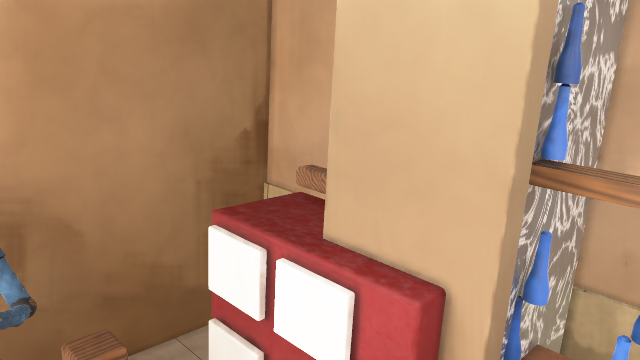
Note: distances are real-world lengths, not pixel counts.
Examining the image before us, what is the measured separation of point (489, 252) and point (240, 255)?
0.978 metres

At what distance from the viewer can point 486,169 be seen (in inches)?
54.21

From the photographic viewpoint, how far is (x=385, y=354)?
1.542 m

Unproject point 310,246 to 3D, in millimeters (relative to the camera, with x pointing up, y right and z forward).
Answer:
(-246, -35, 1805)

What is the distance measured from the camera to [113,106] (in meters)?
3.011

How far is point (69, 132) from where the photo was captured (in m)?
2.862

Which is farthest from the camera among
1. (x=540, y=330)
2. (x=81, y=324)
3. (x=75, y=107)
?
(x=81, y=324)

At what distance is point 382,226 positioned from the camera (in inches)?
65.87

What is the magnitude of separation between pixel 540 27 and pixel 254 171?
289.5 cm

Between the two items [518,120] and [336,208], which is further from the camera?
[336,208]

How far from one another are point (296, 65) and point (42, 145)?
5.736 ft

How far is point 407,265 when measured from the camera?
1.620 m

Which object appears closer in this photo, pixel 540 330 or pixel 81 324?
pixel 540 330

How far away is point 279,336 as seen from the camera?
192.7 centimetres

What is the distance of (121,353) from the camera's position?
6.210 ft

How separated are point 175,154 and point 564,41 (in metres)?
2.535

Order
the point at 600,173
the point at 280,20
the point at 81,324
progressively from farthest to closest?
1. the point at 280,20
2. the point at 81,324
3. the point at 600,173

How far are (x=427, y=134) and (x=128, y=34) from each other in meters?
2.239

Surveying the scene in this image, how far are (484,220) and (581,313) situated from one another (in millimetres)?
1370

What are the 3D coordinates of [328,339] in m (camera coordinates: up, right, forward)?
(-0.538, 0.029, 1.648)

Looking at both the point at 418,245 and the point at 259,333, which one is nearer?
the point at 418,245

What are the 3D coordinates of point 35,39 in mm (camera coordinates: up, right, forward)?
(759, -1536, 2639)

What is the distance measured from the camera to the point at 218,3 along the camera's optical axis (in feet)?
11.059
